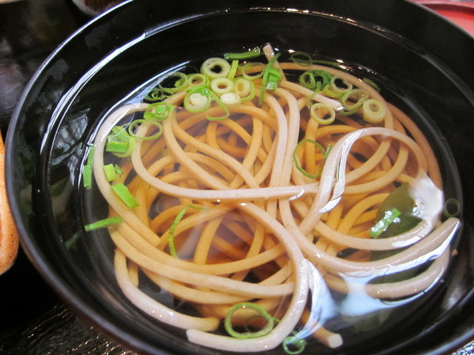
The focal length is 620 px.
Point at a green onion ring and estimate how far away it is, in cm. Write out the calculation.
Position in the image: (248, 333)
Opposite edges: (224, 321), (274, 321)
Size in pixels = 274 − 224 = 50 px
True size ≈ 1.3 cm
Depth = focal length × true size / size in pixels = 620 × 1.3 / 50 = 16.1 cm
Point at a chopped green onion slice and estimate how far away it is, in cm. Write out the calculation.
Position in the image: (175, 225)
Opposite edges: (169, 253), (191, 204)
Size in pixels = √((191 − 169)² + (253 − 204)²) = 54 px
True size ≈ 1.5 cm
Depth = focal length × true size / size in pixels = 620 × 1.5 / 54 = 17.2 cm
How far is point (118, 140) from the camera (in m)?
0.197
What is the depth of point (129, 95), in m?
0.217
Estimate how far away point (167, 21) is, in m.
0.219
